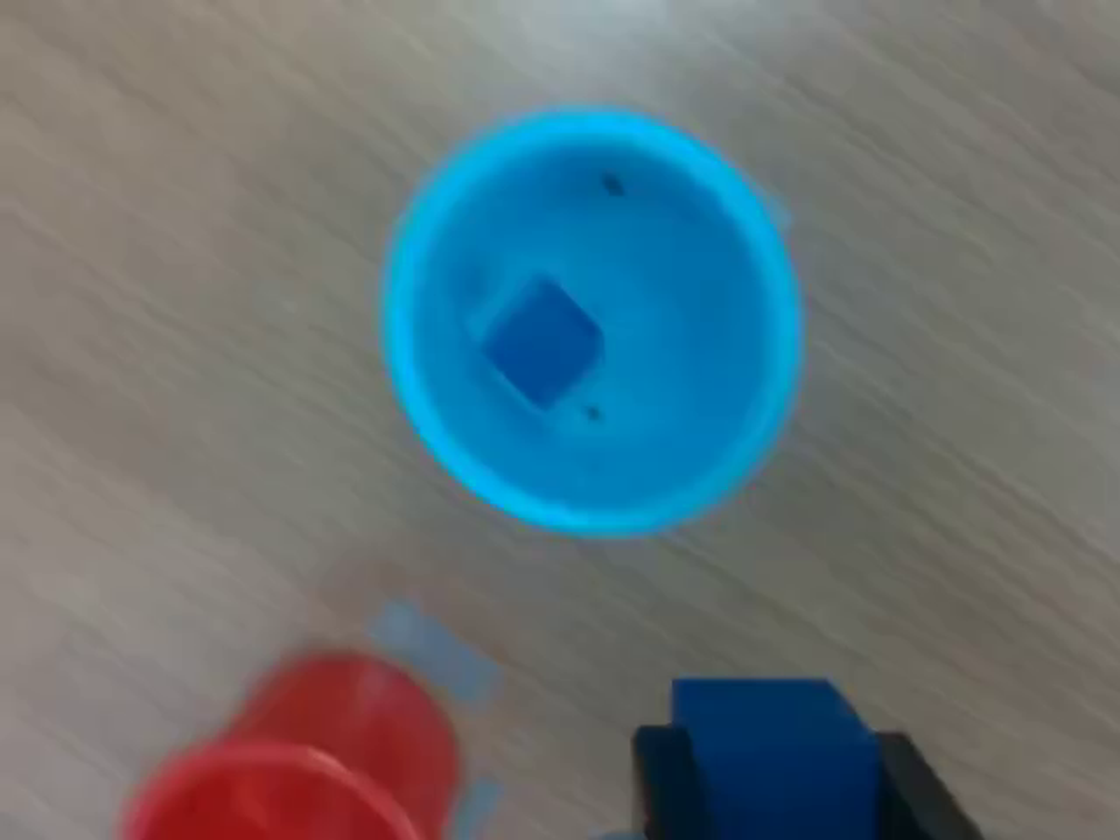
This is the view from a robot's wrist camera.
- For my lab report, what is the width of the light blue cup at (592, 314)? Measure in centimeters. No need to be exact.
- 10 centimeters
